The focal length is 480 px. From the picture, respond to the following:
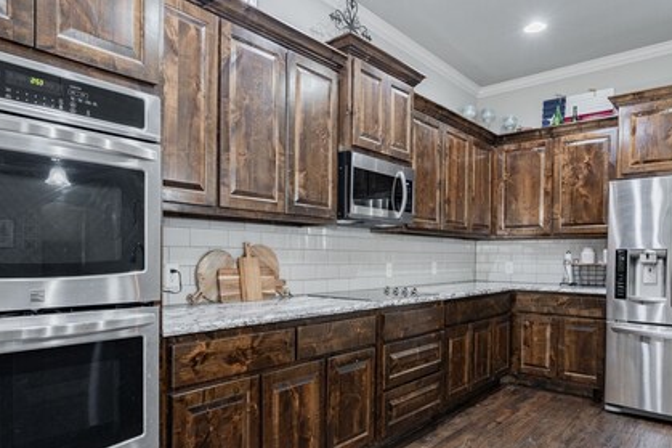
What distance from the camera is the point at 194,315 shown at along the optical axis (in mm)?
2044

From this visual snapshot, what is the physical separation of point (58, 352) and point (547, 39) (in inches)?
175

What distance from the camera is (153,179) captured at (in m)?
1.62

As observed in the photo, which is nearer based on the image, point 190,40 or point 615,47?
point 190,40

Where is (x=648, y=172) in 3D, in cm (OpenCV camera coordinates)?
(240, -38, 388)

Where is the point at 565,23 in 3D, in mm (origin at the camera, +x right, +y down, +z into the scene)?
(1816, -1581, 4084)

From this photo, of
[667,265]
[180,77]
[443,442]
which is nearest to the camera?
[180,77]

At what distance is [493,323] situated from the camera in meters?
4.13

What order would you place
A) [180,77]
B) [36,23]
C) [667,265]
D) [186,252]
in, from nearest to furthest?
[36,23] → [180,77] → [186,252] → [667,265]

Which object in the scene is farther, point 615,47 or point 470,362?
point 615,47

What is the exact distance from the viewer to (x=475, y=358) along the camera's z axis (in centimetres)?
382

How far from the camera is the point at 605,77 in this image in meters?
4.81

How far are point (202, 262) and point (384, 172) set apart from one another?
1306mm

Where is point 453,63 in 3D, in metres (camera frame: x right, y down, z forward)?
(1.13, -1.55, 4.91)

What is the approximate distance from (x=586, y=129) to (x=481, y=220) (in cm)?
117

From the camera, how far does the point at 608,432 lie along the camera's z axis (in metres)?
3.31

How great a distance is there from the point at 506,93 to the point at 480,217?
161cm

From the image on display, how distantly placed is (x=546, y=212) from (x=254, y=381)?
3.62 meters

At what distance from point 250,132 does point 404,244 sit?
2.24 meters

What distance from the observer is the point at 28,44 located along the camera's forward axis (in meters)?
1.33

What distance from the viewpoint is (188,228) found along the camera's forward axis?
8.24ft

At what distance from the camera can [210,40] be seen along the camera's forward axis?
223 centimetres

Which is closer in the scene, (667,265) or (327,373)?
(327,373)
